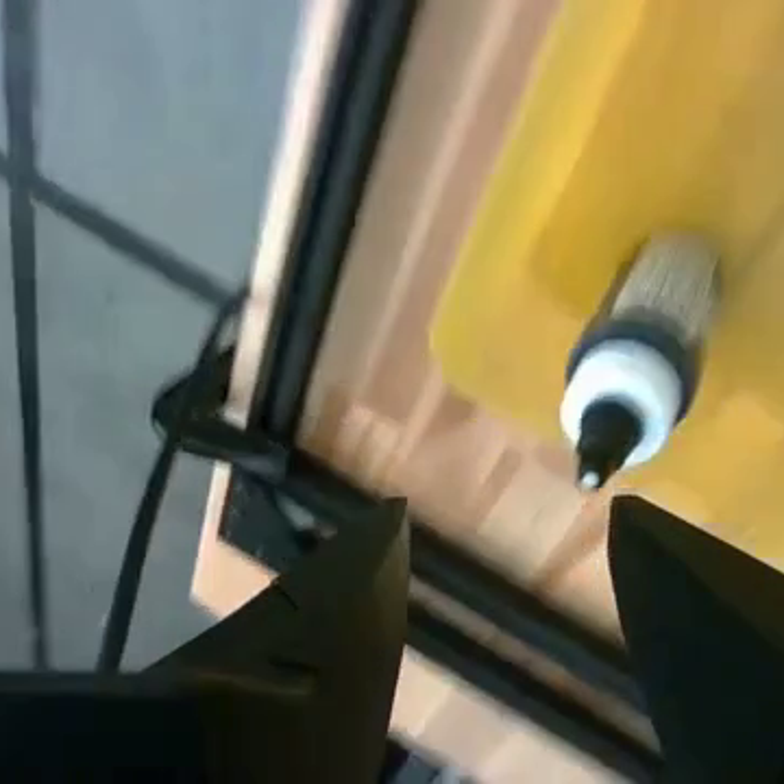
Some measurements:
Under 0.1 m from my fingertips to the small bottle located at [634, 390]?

Yep.

